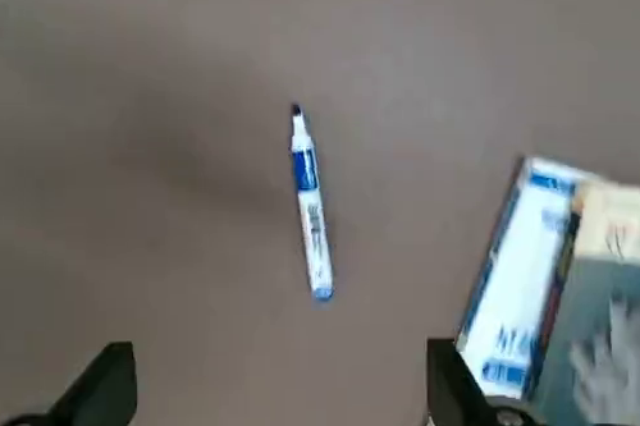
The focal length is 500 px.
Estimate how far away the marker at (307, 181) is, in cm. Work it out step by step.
Real size: about 13.6 cm
Opposite edges: (296, 103), (324, 300)
Size in pixels = sqrt((324 - 296)^2 + (300 - 103)^2) = 199 px
Distance from the camera = focal length * real size / size in pixels = 500 * 13.6 / 199 = 34.2 cm
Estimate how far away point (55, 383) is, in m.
0.360
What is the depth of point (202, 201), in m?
0.342
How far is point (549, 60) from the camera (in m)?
0.334
